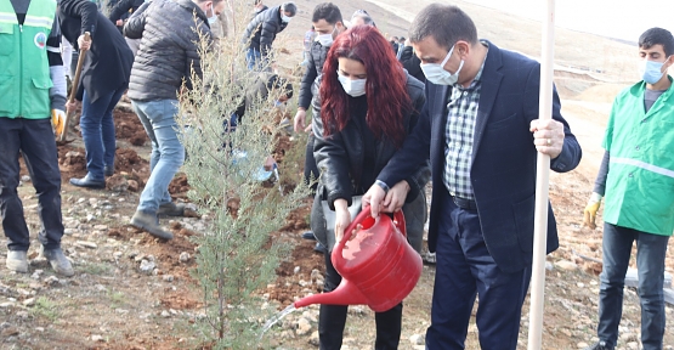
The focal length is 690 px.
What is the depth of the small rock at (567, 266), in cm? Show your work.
Edges: (555, 263), (577, 266)
Real span ≈ 20.7 cm
Apparent span = √((577 − 555)² + (266 − 263)²) = 22 px
Depth = focal length × real span ÷ apparent span = 690 × 20.7 ÷ 22 = 649.2 cm
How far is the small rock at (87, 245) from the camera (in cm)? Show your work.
Edges: (75, 242), (97, 246)
Real span ≈ 15.5 cm
Apparent span = √((97 − 75)² + (246 − 242)²) = 22 px
Depth = focal length × real span ÷ apparent span = 690 × 15.5 ÷ 22 = 486.1 cm
